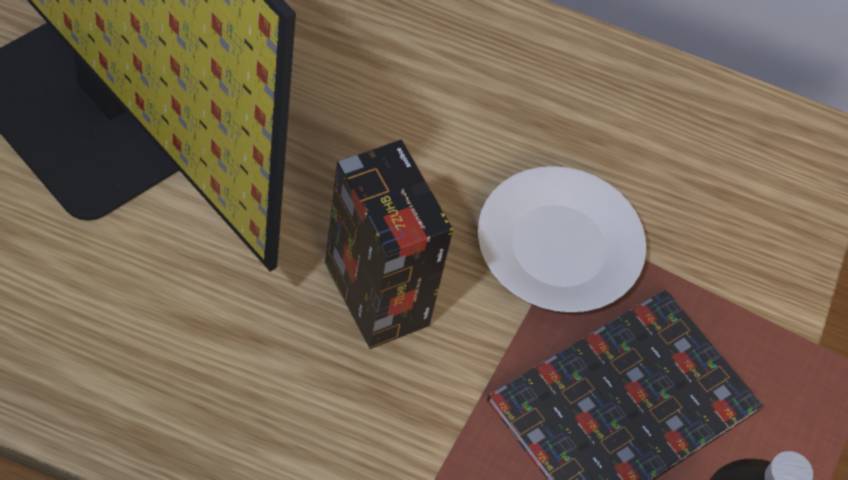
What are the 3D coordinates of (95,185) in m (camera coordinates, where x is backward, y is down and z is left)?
(-1.562, -0.052, 0.313)

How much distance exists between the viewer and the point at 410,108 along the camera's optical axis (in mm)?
1663

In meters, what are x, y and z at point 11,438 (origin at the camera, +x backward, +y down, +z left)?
(-1.430, 0.173, 0.359)

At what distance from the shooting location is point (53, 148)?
1.578 meters

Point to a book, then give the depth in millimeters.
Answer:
(626, 398), 1503 millimeters

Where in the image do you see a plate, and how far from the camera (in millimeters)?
(562, 239), 1596 millimeters

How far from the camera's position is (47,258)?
1.526 m

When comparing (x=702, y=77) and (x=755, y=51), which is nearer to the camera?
(x=702, y=77)

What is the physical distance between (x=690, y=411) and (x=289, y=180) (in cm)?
44.4

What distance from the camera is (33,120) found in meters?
1.592

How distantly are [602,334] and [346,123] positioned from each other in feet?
1.107

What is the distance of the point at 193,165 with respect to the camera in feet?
4.773

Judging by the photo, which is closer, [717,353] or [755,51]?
[717,353]

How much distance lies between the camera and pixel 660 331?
5.067 ft

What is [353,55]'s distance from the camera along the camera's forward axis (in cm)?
169.0

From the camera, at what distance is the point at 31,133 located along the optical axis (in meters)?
1.584

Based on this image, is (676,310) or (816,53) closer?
(676,310)

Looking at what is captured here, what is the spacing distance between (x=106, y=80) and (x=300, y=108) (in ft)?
0.706

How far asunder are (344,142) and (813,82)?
59.5cm
